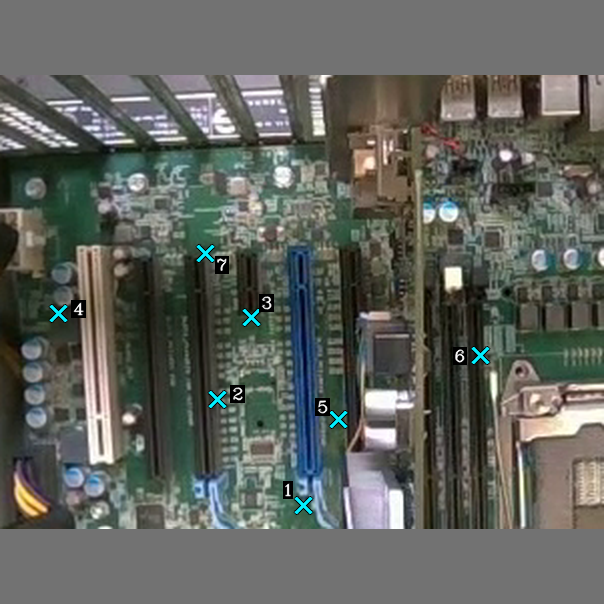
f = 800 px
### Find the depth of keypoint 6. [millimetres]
312 millimeters.

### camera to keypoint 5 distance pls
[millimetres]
Roughly 319 millimeters.

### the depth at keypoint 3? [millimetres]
Roughly 319 millimeters.

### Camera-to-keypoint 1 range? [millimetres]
Depth: 320 millimeters.

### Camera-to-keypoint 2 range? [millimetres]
Estimated at 320 millimeters.

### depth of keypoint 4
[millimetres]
Somewhere near 319 millimeters.

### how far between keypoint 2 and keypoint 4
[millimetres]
Around 72 millimeters.

